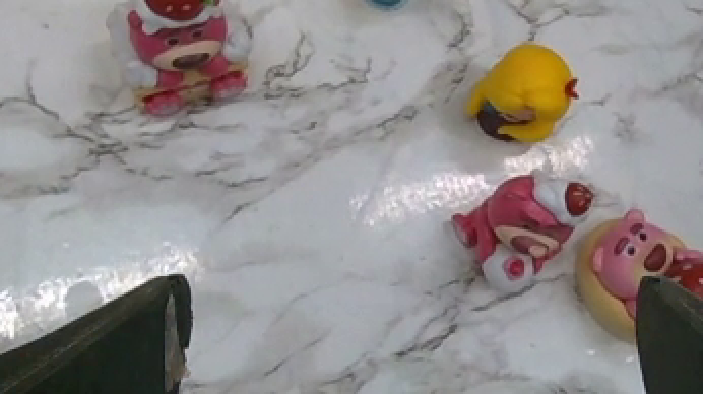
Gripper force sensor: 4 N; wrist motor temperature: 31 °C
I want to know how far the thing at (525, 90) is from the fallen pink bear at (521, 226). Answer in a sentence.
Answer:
From the thing at (525, 90) to the fallen pink bear at (521, 226) it is 5.7 cm.
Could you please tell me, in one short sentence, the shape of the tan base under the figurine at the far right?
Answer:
The tan base looks round.
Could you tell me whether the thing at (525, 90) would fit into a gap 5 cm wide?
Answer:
yes
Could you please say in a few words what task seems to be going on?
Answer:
Picking up small toy figurines
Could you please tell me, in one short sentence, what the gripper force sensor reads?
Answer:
The gripper force sensor reads 4 N.
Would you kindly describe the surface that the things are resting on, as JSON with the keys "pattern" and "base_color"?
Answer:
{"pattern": "marble with grey veins", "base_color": "white"}
